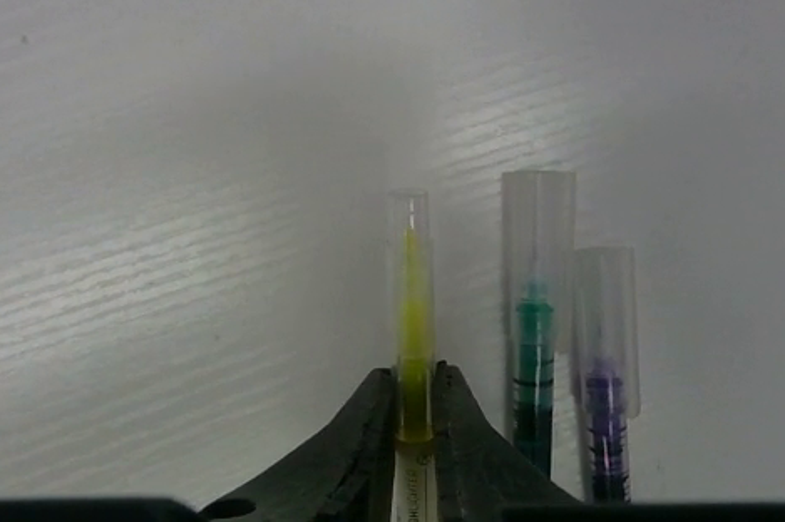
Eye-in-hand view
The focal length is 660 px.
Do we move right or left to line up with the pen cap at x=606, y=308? right
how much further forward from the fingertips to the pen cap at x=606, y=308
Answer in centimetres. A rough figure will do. approx. 2 centimeters
